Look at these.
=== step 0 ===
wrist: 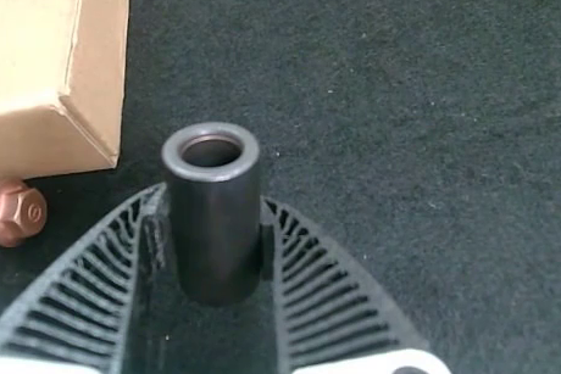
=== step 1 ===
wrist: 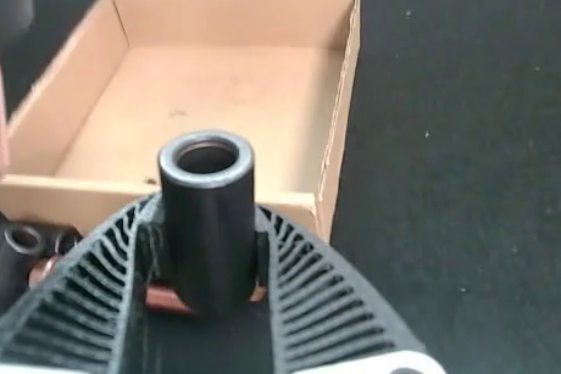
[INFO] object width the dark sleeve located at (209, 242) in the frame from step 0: 1.8 centimeters
